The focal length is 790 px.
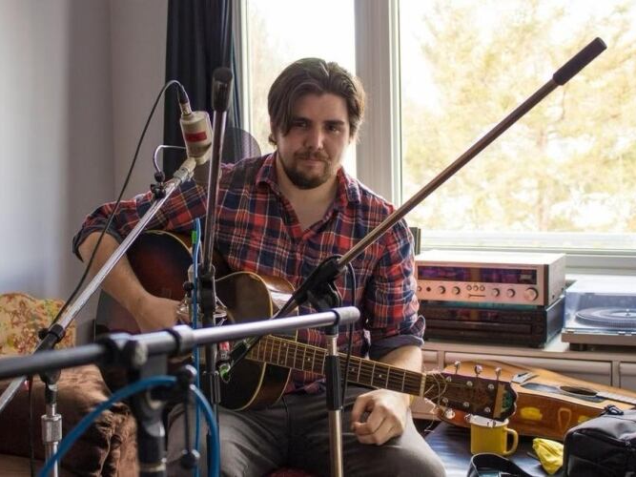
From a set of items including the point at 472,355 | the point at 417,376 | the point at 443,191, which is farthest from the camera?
the point at 443,191

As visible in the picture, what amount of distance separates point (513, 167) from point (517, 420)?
103cm

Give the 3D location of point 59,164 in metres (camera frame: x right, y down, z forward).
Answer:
(-0.98, -0.28, 2.99)

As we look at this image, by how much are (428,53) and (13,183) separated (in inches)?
61.6

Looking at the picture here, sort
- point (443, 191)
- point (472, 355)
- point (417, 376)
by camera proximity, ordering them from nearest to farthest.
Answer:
point (417, 376) < point (472, 355) < point (443, 191)

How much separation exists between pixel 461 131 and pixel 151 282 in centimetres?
138

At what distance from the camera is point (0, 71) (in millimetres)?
2664

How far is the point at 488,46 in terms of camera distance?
2.83 meters

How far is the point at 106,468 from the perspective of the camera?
6.15 ft

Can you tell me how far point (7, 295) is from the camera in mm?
2573

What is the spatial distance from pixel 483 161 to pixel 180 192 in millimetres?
1261

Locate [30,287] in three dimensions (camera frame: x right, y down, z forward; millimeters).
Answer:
(-1047, 179, 2875)

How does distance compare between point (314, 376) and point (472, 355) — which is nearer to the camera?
point (314, 376)

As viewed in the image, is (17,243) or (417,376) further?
(17,243)

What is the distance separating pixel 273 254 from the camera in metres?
1.97

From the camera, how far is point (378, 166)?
3.00 m

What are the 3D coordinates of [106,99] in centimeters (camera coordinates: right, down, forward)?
(-88, -58, 327)

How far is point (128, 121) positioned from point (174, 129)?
0.38 m

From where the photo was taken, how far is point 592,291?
242cm

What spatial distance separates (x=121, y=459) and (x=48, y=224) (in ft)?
4.16

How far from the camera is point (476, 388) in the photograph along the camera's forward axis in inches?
65.5

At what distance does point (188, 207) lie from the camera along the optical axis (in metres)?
2.05

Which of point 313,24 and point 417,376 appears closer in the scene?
point 417,376
